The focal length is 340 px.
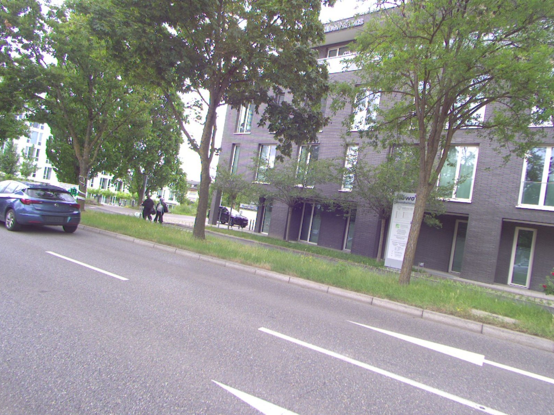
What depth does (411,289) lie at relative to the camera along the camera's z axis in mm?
7551

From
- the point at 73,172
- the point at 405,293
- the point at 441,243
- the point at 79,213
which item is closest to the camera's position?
the point at 405,293

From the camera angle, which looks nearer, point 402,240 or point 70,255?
point 70,255

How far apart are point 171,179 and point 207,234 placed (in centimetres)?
2105

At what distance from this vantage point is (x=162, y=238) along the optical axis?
11730mm

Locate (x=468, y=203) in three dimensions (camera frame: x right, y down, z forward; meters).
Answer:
(8.97, -0.18, 15.44)

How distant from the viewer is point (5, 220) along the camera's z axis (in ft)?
35.3

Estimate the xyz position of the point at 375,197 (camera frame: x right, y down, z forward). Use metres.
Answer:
(4.64, -0.44, 15.82)

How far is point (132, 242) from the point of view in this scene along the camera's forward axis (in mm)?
11261

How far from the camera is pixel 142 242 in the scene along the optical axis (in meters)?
11.1

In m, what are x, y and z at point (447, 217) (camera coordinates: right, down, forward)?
(8.88, 0.49, 17.29)

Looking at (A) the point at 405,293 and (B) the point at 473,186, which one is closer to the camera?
(A) the point at 405,293

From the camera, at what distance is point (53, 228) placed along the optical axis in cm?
1066

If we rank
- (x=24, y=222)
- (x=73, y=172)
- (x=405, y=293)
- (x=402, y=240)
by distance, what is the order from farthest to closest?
(x=73, y=172)
(x=402, y=240)
(x=24, y=222)
(x=405, y=293)

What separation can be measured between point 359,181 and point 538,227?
8309mm

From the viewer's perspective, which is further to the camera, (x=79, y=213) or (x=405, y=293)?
(x=79, y=213)

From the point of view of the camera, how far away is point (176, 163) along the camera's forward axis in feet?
128

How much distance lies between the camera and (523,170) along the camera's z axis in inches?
569

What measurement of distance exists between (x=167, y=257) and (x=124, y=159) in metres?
29.0

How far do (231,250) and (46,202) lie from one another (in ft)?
17.7

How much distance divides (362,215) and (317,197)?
3210mm

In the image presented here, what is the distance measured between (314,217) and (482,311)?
58.7ft

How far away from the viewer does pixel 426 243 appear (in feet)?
58.4
